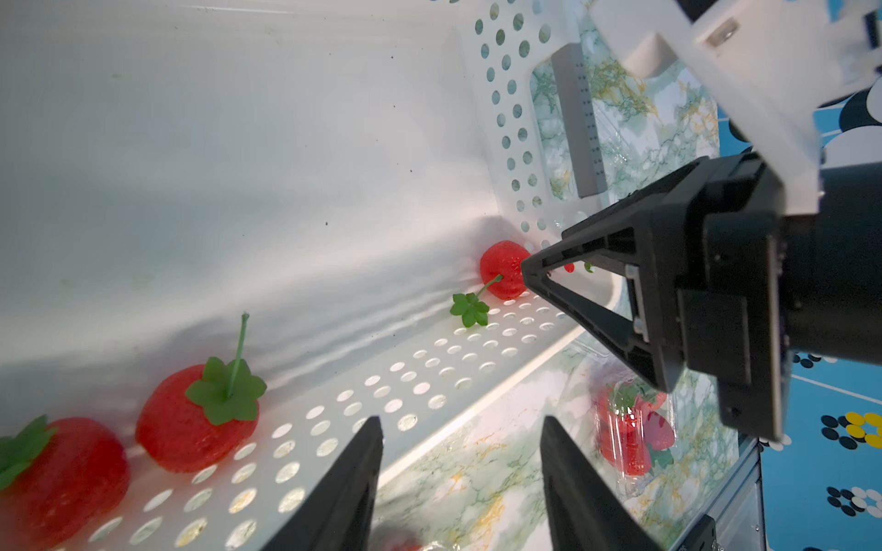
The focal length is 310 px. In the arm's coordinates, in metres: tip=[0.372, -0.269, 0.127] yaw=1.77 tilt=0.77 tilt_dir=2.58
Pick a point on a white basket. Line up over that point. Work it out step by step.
White basket: pixel (430, 371)
Spot straight below the gripper: (353, 359)
Offset right in the image ≈ 0.029 m
Offset up in the image ≈ -0.001 m
Image right, in the arm's axes = (cos(yaw), sin(yaw)) = (cos(1.77), sin(1.77)) = (-0.198, 0.980)
Image up, in the arm's axes = (-sin(yaw), cos(yaw)) = (-0.980, -0.198)
Move = offset right × image right + offset up × image up = 0.029 × (-0.198, 0.980) + (-0.001) × (-0.980, -0.198) = (-0.005, 0.029) m
Target = tip + move = (0.372, -0.269) + (-0.005, 0.029) = (0.367, -0.240) m
Distance to move = √((-0.005)² + 0.029²) = 0.029 m
Lined up already (within 0.02 m)? 0.029 ≥ 0.02, so no
